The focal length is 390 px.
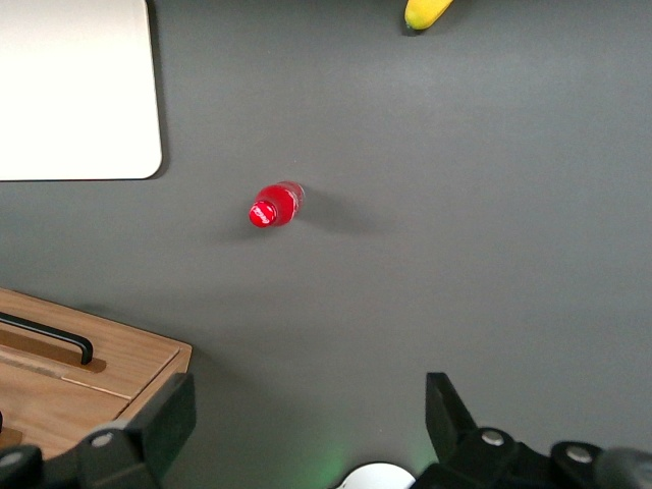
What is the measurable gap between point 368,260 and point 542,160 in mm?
294

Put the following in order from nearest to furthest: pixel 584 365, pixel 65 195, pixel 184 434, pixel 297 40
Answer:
pixel 184 434
pixel 297 40
pixel 65 195
pixel 584 365

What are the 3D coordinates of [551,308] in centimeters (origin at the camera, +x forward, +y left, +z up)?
(61.6, -34.9, -10.0)

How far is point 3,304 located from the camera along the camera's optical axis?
58.2cm

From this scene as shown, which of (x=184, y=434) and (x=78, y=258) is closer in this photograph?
(x=184, y=434)

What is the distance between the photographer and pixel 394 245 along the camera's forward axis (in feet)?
1.968

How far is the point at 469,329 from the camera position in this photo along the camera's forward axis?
626 millimetres

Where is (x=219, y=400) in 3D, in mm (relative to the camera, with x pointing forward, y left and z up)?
(661, 188, -264)

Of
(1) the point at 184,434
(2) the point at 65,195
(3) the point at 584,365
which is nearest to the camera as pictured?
(1) the point at 184,434

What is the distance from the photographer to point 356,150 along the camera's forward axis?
0.572 meters

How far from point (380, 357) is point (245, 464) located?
12.27 inches

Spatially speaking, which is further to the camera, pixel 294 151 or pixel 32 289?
pixel 32 289

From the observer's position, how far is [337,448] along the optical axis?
676 mm

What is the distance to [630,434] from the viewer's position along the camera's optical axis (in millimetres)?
660

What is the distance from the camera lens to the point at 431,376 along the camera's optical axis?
138 mm

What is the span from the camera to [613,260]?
59.8 cm

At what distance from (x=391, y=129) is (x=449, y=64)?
118 mm

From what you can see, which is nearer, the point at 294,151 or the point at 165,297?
the point at 294,151

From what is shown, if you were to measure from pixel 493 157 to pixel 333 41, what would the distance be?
0.924 feet

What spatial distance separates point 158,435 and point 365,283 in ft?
1.678

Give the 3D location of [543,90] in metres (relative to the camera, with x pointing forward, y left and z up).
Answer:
(0.549, -0.301, 0.219)

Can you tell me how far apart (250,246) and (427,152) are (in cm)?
30.0

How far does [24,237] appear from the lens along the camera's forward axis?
23.97 inches
